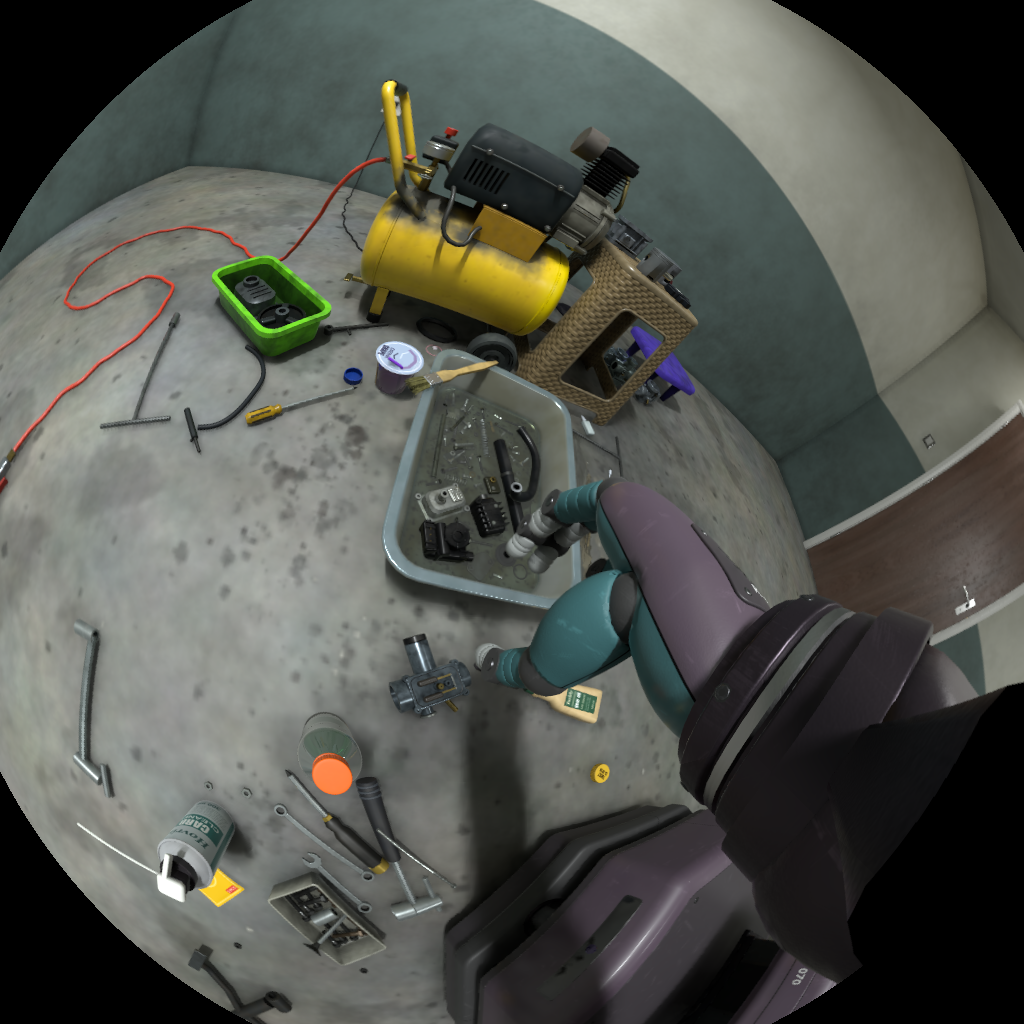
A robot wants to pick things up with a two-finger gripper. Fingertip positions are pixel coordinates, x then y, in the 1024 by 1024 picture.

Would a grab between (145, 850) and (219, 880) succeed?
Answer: Yes

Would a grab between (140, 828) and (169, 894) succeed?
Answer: No

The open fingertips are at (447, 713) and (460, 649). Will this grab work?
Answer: Yes

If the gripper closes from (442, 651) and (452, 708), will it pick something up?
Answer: Yes

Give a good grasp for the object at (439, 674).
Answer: [[443, 708], [450, 655]]

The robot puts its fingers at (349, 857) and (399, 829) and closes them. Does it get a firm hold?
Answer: Yes

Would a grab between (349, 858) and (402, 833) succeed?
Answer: Yes

